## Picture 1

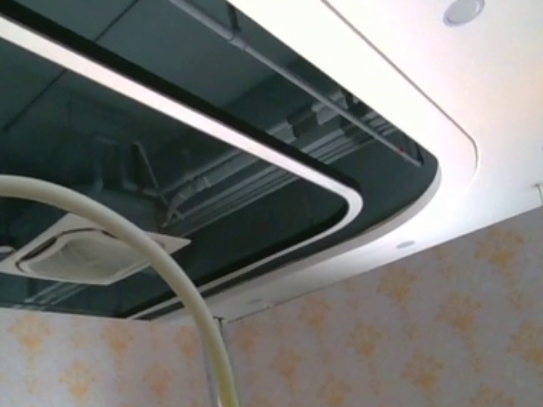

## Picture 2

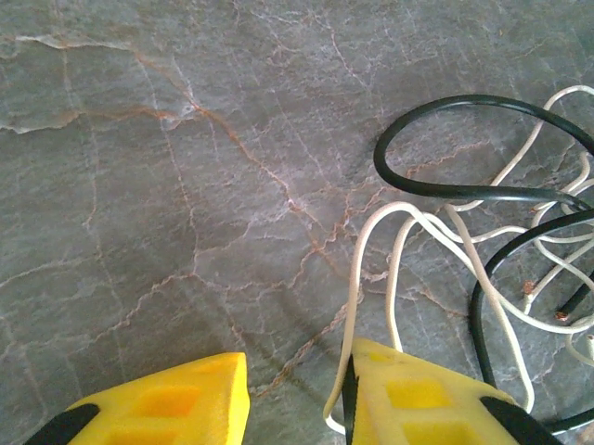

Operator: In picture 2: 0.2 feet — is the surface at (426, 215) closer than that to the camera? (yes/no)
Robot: No
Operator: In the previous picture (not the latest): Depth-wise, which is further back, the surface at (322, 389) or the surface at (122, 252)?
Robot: The surface at (122, 252)
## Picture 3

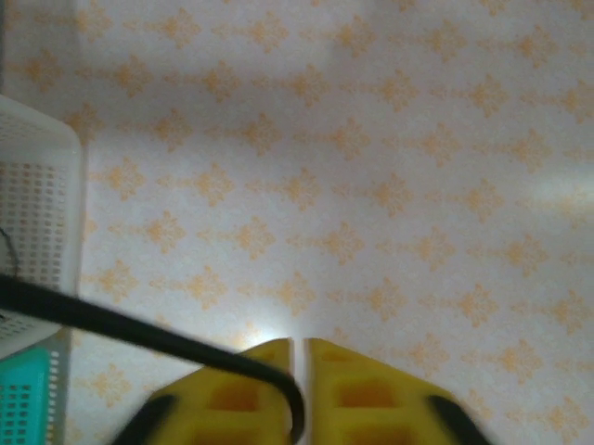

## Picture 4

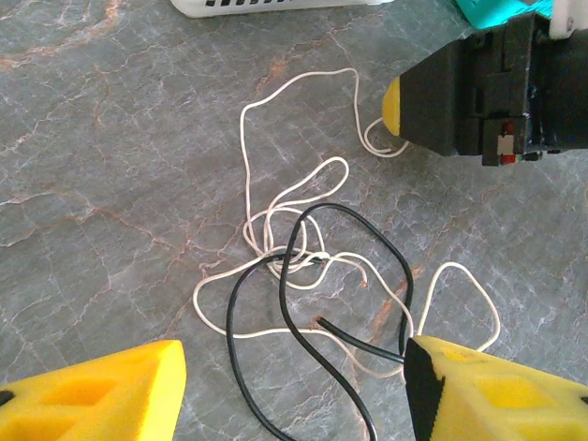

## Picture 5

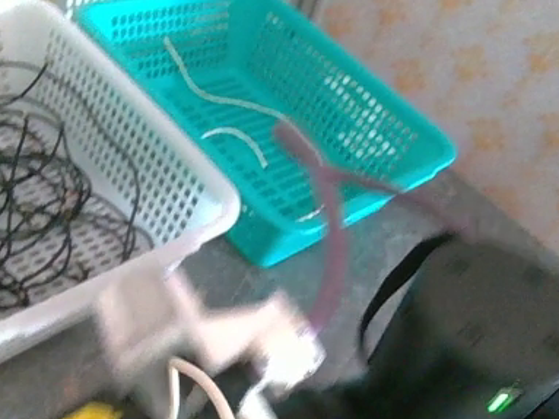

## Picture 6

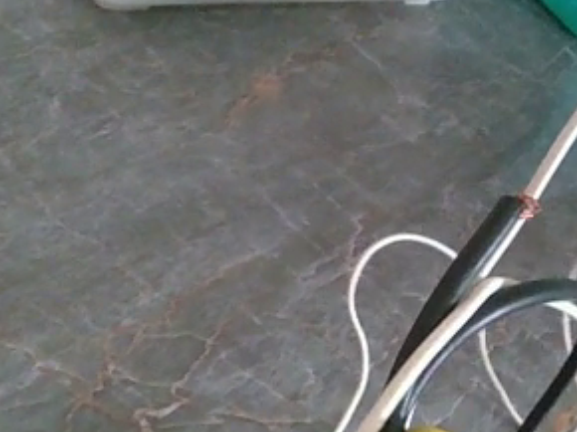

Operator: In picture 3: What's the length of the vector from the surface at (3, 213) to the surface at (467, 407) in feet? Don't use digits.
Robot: Two feet
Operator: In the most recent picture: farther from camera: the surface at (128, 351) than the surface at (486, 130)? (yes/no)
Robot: No
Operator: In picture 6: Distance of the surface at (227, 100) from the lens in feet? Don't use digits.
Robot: One foot
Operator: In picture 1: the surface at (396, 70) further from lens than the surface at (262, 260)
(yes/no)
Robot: No
